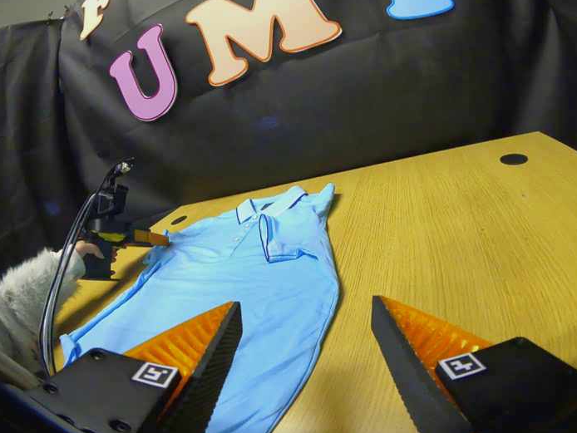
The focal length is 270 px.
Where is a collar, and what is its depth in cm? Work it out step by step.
Pixel: (282, 200)
Opposite edges: (236, 213), (305, 195)
Apparent size = sqrt((305 - 236)^2 + (213 - 195)^2) = 71 px
True size: about 16.5 cm
Depth = focal length * true size / apparent size = 270 * 16.5 / 71 = 62.7 cm
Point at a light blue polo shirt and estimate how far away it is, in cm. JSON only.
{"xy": [249, 256], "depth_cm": 39.8}
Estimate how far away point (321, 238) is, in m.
0.362
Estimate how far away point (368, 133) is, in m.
0.607
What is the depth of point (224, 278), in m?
0.356
